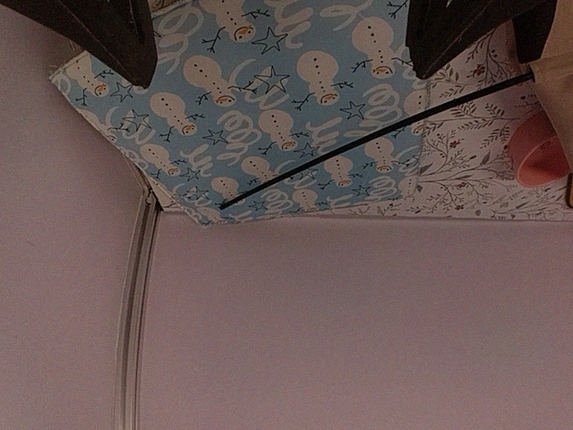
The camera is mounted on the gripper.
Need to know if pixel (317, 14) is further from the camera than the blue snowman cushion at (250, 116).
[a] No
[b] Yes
[a]

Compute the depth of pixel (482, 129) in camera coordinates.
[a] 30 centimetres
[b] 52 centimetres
[a]

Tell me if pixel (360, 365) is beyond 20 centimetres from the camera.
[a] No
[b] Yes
[b]

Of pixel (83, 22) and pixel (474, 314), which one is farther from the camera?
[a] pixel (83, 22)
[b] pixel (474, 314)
[b]

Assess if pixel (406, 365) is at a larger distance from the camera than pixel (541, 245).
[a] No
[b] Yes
[a]

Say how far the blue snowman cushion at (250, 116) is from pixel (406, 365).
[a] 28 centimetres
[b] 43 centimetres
[b]

